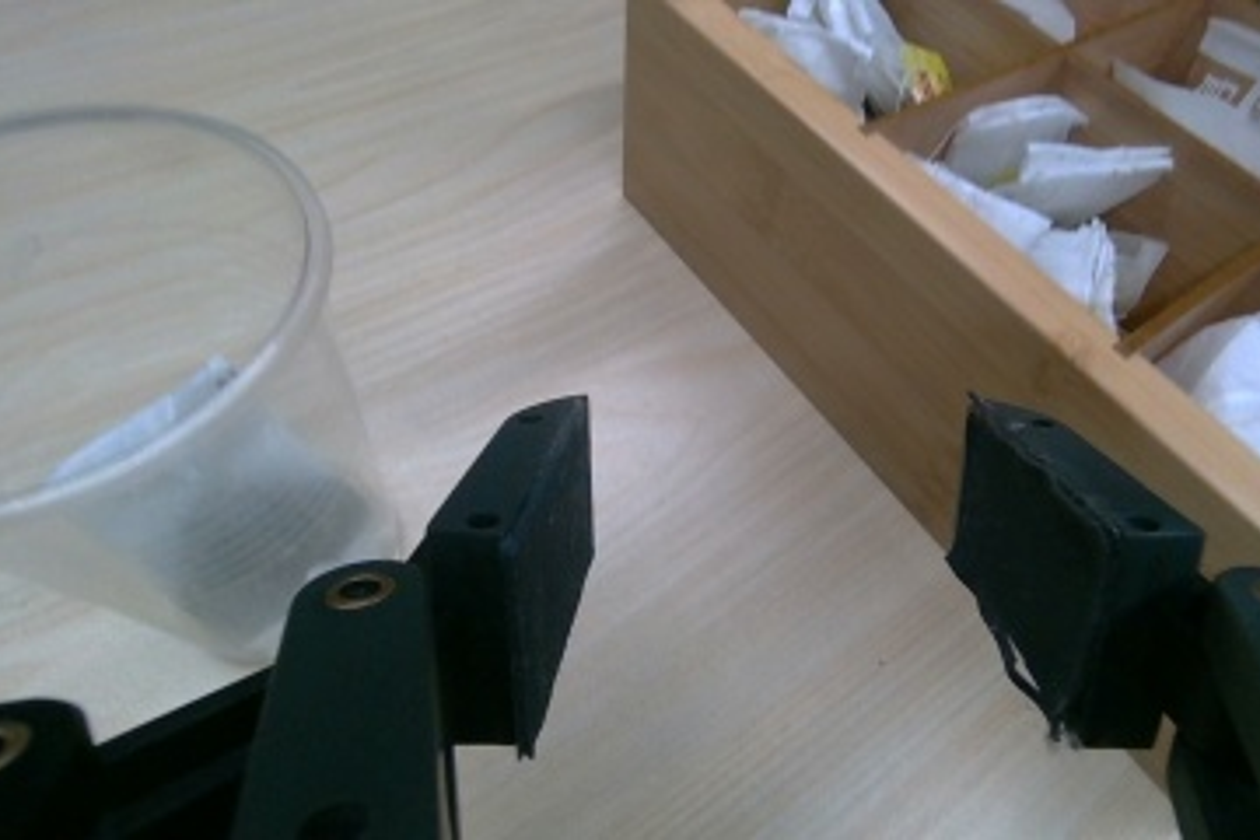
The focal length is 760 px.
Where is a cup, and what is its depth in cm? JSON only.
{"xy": [176, 474], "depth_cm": 9.4}
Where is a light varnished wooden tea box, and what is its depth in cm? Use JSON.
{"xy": [901, 313], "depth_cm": 16.7}
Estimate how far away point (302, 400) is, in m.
0.110
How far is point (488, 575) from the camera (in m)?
0.070
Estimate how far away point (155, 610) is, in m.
0.126
